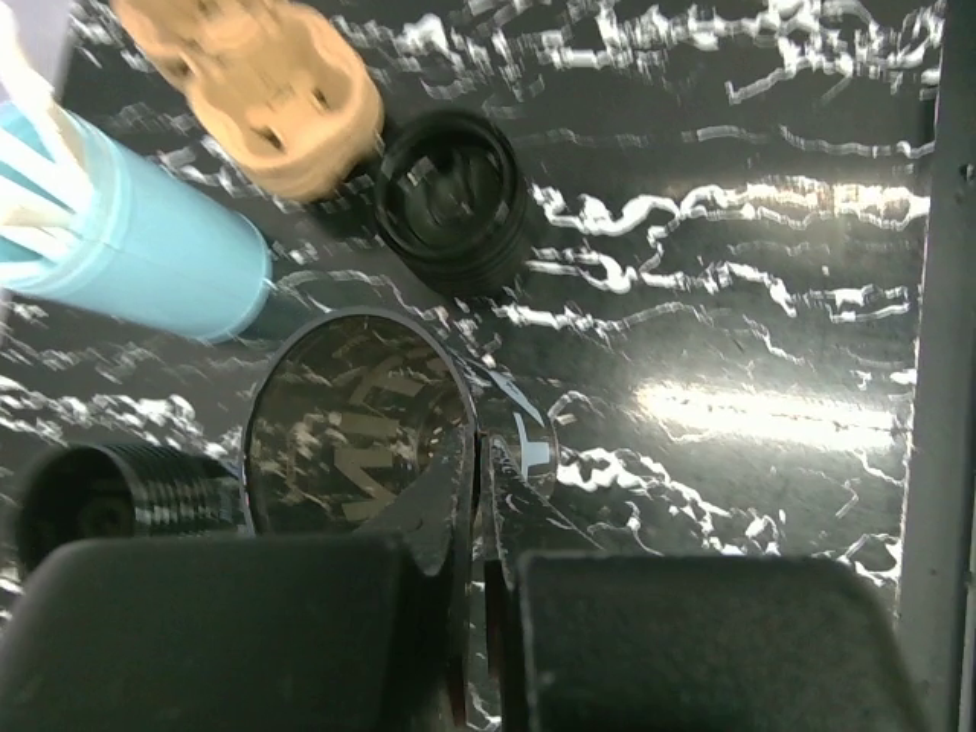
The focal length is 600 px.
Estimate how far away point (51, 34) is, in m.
0.533
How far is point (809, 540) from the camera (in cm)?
34.6
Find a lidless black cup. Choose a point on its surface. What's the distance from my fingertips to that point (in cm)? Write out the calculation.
Where the fingertips would meet: pixel (482, 448), depth ~ 14.9 cm
Lidless black cup: pixel (459, 214), depth ~ 34.4 cm
Forward = object depth - fingertip depth = 34.4 - 14.9 = 19.5 cm
Right of the fingertips ~ -1.6 cm
Down from the fingertips ~ -11.0 cm
Straight-line distance = sqrt(forward**2 + right**2 + down**2) = sqrt(19.5**2 + (-1.6)**2 + (-11.0)**2) = 22.4 cm
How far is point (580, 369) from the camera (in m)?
0.391
